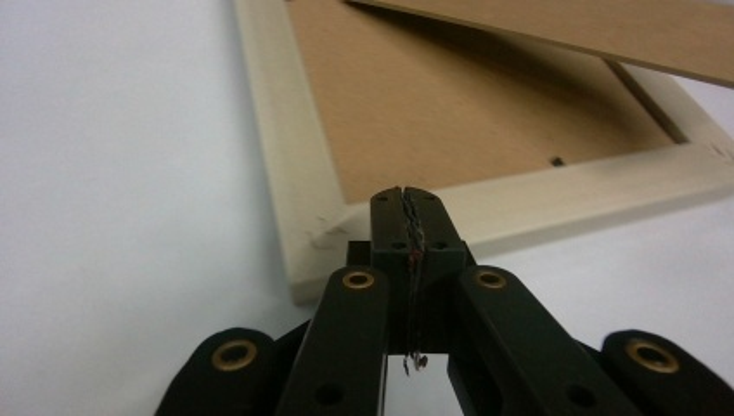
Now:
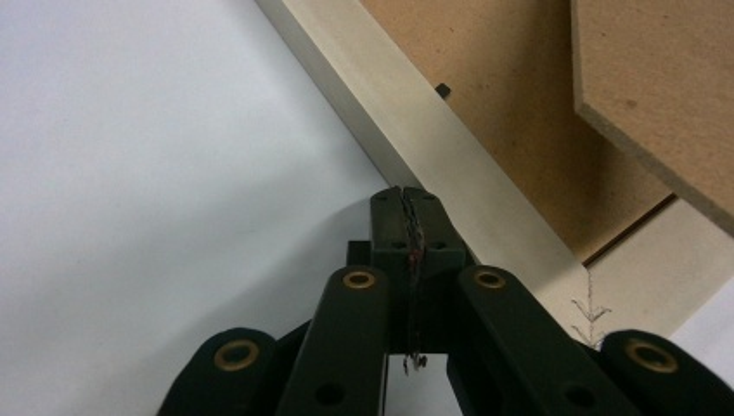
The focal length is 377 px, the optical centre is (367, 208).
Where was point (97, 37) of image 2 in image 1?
out of view
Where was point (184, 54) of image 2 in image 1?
[53, 64]
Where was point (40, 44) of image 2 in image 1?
out of view
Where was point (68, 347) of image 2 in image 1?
out of view
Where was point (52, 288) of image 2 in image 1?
out of view
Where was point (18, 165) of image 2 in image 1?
out of view
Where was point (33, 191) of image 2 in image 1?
out of view
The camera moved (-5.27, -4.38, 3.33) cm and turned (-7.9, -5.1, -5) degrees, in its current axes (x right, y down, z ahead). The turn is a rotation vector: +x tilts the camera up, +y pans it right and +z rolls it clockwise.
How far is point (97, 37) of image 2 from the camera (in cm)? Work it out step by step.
Match in image 1: out of view, so can't triangulate
Estimated depth ≈ 13.4 cm
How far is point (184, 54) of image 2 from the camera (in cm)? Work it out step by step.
Match in image 1: (53, 64)
Lens distortion: small
With the camera's turn undone = (53, 64) rotated by (7.9, 5.1, 5) degrees = (103, -13)
Disparity in x = 103 − 184 = -81 px
Pixels from centre = 103 − 367 = -264 px
Depth = (focal length × move right − pixels from centre × move ahead) / disparity = (377 × (-5.27) − (-264) × 3.33) / (-81) = (-1986.79 − (-879.12)) / (-81) = -1107.67 / (-81) = 13.7 cm
